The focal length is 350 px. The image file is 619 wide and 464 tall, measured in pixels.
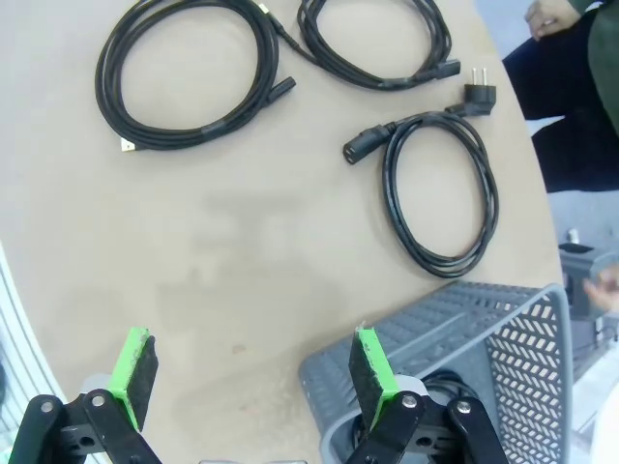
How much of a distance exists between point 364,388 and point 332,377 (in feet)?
0.505

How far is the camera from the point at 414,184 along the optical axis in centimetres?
33.5

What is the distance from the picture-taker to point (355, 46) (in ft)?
1.041

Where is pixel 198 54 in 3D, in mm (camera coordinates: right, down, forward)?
(-102, -172, 282)

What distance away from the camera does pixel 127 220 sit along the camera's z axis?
0.898 ft

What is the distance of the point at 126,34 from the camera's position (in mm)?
258

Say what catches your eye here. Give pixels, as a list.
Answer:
- dark cord (440,385)

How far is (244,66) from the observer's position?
0.960 ft

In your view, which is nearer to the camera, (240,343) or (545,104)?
(240,343)

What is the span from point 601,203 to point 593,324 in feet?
2.369

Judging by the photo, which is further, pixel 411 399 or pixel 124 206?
pixel 124 206

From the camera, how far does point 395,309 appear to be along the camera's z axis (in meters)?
0.334

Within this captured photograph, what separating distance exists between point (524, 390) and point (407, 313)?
16.8 centimetres

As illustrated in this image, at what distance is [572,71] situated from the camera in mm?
453

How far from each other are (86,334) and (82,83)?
23.2 centimetres

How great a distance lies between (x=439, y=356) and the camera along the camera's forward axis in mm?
211

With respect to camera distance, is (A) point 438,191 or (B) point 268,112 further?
(A) point 438,191

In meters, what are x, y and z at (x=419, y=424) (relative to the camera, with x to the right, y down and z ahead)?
(0.030, 0.049, 0.083)
